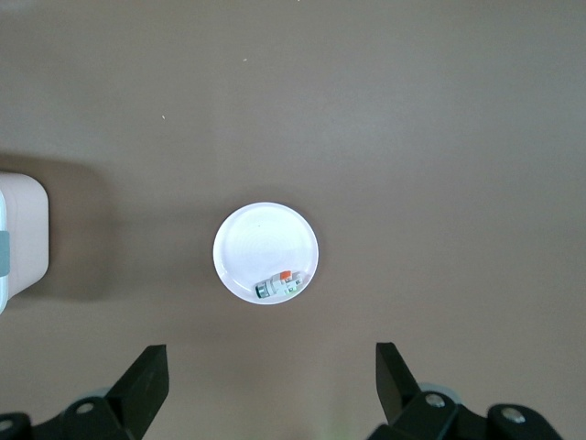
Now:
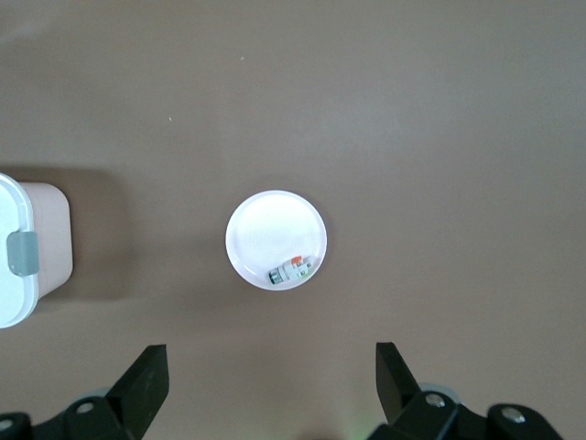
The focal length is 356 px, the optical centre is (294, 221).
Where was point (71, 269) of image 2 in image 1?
[47, 267]
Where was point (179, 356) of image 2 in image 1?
hidden
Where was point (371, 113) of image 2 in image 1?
[375, 129]
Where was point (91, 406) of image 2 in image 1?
on the gripper
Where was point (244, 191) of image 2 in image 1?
[237, 198]
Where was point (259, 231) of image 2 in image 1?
[249, 242]
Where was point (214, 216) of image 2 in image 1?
[203, 223]
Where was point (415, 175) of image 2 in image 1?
[414, 197]
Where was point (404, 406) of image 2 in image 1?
on the gripper
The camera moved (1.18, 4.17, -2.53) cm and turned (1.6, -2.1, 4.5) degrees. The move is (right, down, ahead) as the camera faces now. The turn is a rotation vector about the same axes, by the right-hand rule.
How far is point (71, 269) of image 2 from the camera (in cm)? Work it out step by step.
Match in image 1: (47, 267)
Lens distortion: small
With the camera's turn undone = (47, 267) rotated by (-1.6, 2.1, -4.5) degrees = (69, 294)
Disparity in y = 294 - 269 = 25 px
Pixels from centre = 294 - 221 = 73 px
Depth = (focal length · move down - pixels from centre · move ahead) / disparity = (356 · 4.17 - 73 · (-2.53)) / 25 = (1484.52 - (-184.69)) / 25 = 1669.21 / 25 = 66.8 cm
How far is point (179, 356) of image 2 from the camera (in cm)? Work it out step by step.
Match in image 1: hidden, so can't triangulate
Depth by eye ≈ 69.8 cm
